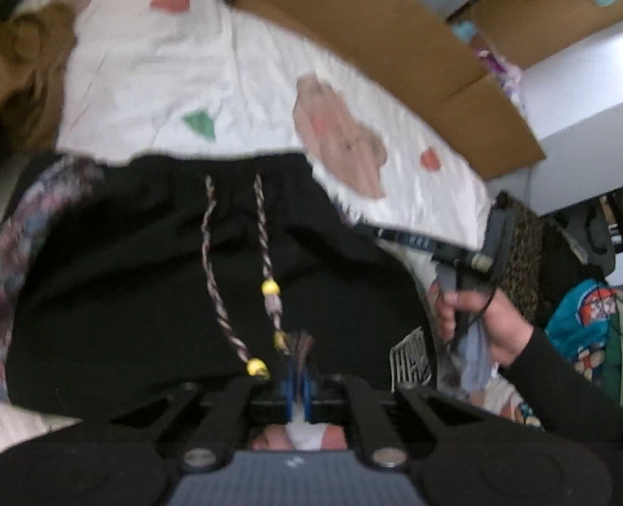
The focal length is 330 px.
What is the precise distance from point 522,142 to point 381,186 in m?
0.349

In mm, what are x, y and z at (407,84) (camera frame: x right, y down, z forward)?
(195, -342, 567)

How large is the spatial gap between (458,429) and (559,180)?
0.731 meters

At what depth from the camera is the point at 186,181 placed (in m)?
0.299

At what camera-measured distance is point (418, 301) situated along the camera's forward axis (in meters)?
0.415

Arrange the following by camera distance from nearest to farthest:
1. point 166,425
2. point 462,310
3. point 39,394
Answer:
point 166,425, point 39,394, point 462,310

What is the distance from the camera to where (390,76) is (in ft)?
1.875

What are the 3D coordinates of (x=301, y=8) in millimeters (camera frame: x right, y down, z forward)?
(-13, -511, 526)

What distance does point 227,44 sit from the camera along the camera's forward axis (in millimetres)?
386

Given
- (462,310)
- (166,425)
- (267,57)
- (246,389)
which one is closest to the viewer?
(166,425)

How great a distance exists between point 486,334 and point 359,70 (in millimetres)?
495

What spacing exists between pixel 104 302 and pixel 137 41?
1.122 ft

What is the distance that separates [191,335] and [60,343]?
0.124m

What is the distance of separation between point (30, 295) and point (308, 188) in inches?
12.17

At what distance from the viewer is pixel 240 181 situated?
13.07 inches

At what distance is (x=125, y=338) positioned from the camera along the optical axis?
0.776 feet

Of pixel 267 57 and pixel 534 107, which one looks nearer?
pixel 267 57

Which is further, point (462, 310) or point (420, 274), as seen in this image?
point (420, 274)

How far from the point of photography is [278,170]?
356mm

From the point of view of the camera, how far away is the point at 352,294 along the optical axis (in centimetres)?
36.5

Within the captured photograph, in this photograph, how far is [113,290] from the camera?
24.1 cm

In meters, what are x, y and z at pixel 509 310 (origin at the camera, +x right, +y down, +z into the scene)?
(0.209, 0.055, 0.289)

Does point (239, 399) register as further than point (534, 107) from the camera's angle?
No
